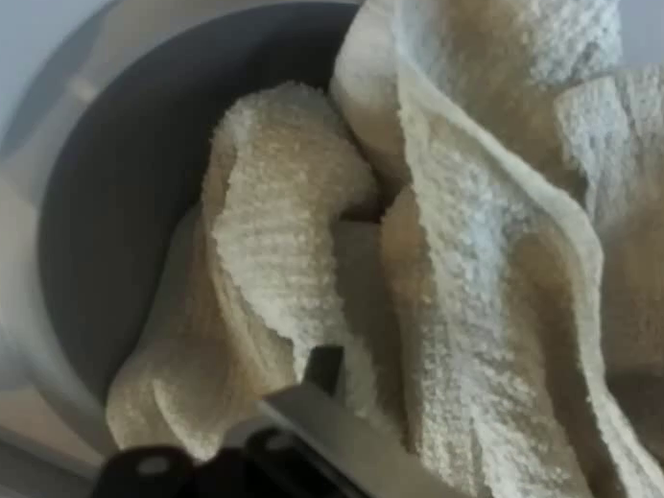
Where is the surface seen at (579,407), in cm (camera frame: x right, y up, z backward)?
(5.2, -3.4, -14.3)

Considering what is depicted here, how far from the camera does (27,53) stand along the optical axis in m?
0.160

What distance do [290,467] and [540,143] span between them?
0.080 m

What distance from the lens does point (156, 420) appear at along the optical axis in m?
0.181

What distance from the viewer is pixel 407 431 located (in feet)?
0.564

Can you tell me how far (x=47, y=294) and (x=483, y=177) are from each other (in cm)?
11.3

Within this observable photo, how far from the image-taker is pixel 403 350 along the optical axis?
0.554 ft

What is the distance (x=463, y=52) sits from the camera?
13.8 centimetres

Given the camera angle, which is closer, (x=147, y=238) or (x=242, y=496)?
(x=242, y=496)

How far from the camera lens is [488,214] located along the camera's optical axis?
0.453ft

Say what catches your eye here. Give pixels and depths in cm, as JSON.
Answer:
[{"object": "cloth", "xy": [476, 308], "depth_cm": 14.1}, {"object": "round grey sink", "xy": [22, 250], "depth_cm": 17.8}]

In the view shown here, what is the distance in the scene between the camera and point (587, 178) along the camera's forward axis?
139mm

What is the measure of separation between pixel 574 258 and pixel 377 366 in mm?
55

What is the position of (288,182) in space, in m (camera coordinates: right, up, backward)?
(-0.010, 0.015, -0.165)

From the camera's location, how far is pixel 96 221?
17.7cm

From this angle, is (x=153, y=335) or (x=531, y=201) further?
(x=153, y=335)

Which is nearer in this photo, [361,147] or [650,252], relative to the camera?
[650,252]

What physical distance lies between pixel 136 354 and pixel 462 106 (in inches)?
4.26
